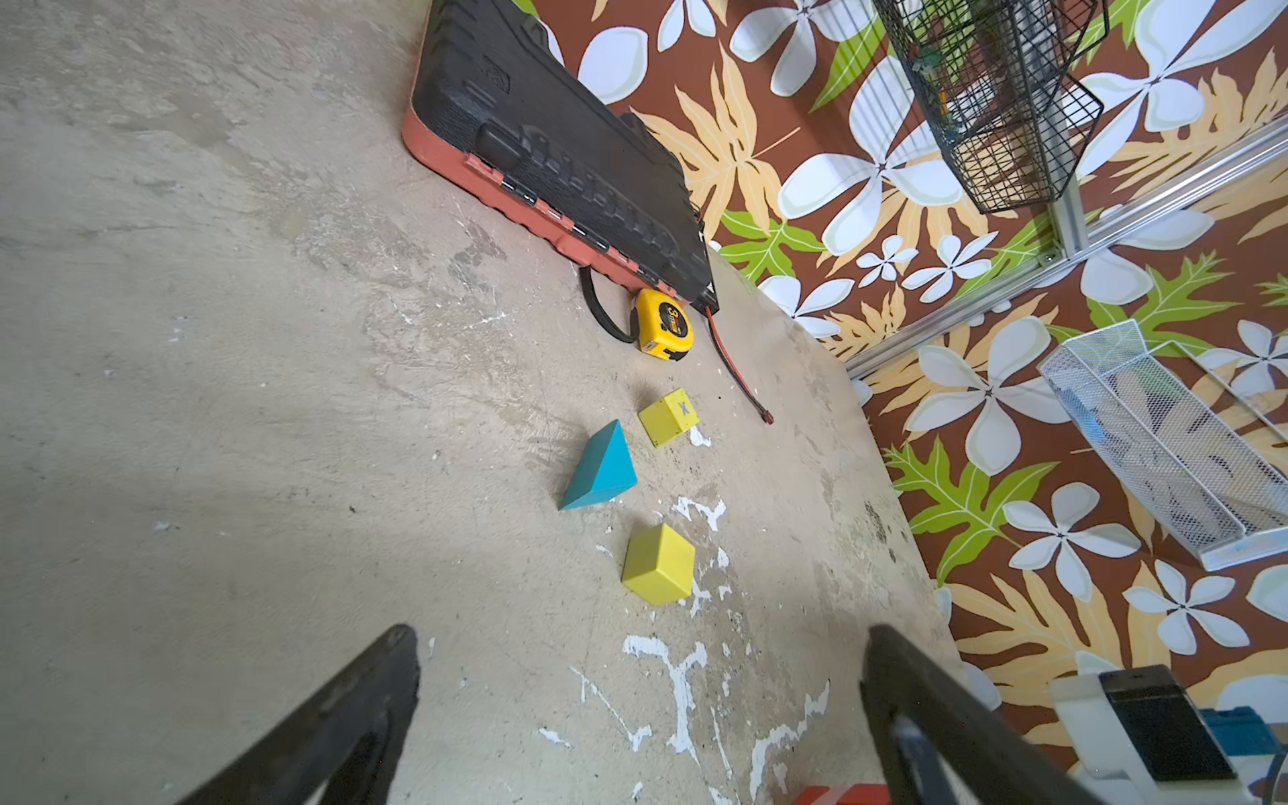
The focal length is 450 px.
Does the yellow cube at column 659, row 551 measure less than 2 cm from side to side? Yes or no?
no
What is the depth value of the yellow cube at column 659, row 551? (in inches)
10.1 in
